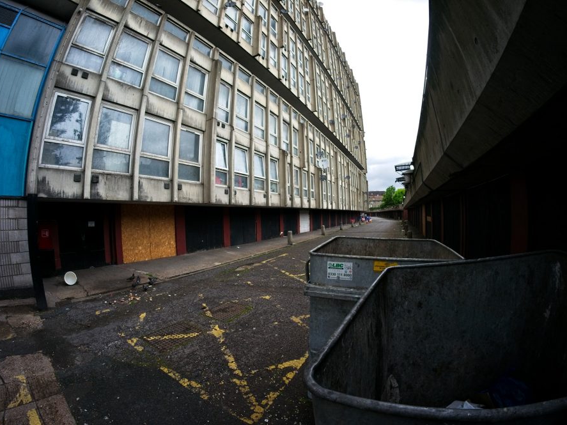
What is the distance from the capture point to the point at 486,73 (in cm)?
197

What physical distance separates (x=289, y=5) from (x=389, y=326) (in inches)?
1119

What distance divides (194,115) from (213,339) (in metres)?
10.8

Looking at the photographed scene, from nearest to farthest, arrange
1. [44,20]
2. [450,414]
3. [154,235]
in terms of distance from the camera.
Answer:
[450,414] → [44,20] → [154,235]

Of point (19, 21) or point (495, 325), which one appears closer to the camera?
point (495, 325)

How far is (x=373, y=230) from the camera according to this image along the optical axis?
2765 cm

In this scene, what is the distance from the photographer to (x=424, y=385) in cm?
196

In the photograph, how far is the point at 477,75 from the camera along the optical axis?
2161 mm

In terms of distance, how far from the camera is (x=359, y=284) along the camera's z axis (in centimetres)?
266

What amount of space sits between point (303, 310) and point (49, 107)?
30.0 ft

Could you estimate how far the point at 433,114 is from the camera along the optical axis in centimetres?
455

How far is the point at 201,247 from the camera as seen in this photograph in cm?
1399

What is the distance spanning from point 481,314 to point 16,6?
11.8 m

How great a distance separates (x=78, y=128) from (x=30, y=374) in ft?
24.7

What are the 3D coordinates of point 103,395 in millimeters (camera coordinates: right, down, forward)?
(-2030, 2073, 2971)

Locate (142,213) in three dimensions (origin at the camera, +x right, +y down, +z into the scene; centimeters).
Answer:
(-611, 6, 1139)

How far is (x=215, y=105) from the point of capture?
12706mm

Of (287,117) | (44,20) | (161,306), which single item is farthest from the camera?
(287,117)

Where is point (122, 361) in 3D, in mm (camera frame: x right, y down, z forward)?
(-2263, 2100, 3697)

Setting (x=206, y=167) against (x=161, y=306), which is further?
(x=206, y=167)

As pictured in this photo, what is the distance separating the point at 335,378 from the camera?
1.11 meters

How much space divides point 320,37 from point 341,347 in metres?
37.4

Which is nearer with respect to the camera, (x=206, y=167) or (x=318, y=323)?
(x=318, y=323)
